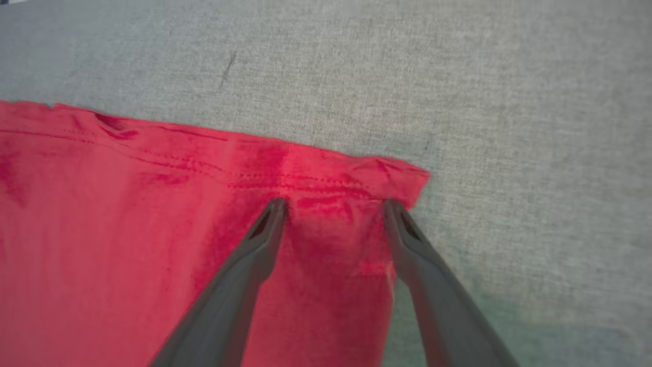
Of the pair the spot at (496, 107) and the spot at (210, 58), the one farther out is the spot at (210, 58).
In the depth comparison of the spot at (498, 18) and the spot at (150, 225), the closer one is the spot at (498, 18).
Measured from the camera, the spot at (234, 234) is 11.3 cm away.
Seen from the camera, the spot at (173, 273) lies at a depth of 12.1 cm.
The estimated distance from the spot at (552, 341) to the spot at (496, 107) is 9.1 cm.
The camera is separated from the spot at (552, 341) by 8.7 cm.
